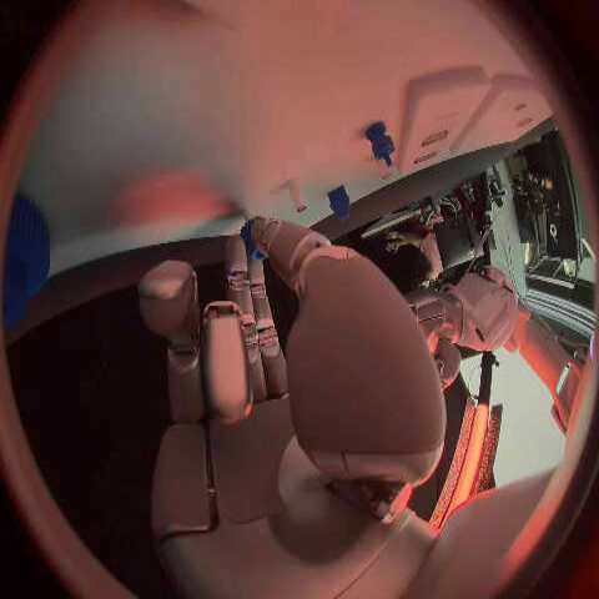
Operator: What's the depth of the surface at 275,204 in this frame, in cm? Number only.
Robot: 13.6
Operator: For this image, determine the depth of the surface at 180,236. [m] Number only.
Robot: 0.106
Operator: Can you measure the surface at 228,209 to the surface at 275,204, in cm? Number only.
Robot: 4.2
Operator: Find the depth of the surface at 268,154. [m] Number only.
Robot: 0.077
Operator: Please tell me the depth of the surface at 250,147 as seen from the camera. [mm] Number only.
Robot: 67
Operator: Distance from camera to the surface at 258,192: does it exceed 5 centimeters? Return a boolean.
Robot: True
